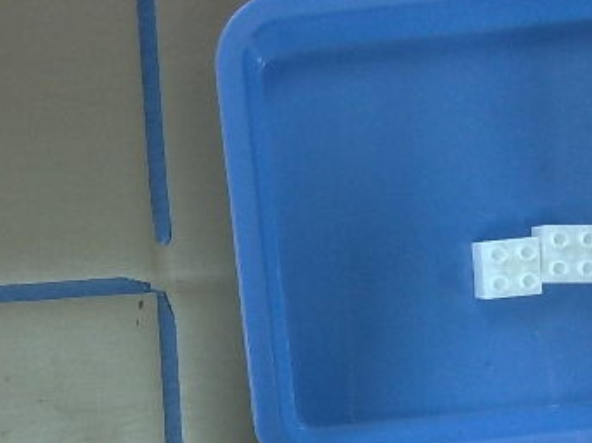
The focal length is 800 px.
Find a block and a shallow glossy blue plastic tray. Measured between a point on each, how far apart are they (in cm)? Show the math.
Block: pixel (504, 263), depth ≈ 44.6 cm
Shallow glossy blue plastic tray: pixel (412, 118), depth ≈ 45.8 cm
Gap across the image ≈ 9.7 cm
Depth gap = 45.8 − 44.6 = 1.2 cm
Straight-line distance = √(gap across the image² + depth gap²) = √(9.7² + 1.2²) = 9.8 cm
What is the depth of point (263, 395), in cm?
44.4
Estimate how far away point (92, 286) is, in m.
0.471
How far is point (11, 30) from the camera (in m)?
0.459
